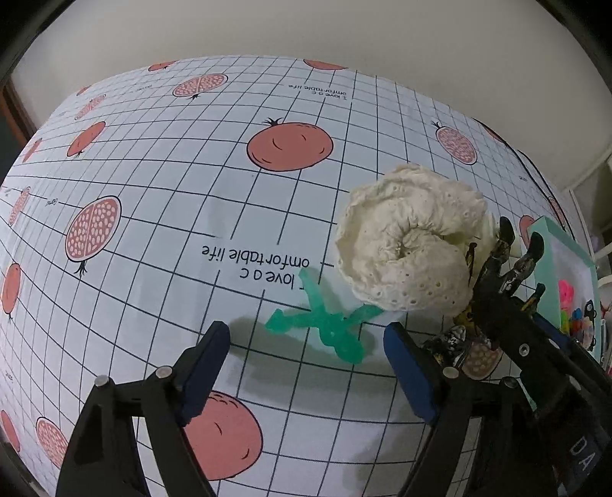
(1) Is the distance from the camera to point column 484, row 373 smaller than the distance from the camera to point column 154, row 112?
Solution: yes
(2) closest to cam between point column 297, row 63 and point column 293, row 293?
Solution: point column 293, row 293
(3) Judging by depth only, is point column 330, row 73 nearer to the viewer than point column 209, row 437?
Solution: no
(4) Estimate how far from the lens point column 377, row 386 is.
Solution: 11.9 cm
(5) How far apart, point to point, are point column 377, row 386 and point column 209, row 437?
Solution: 10.3 cm
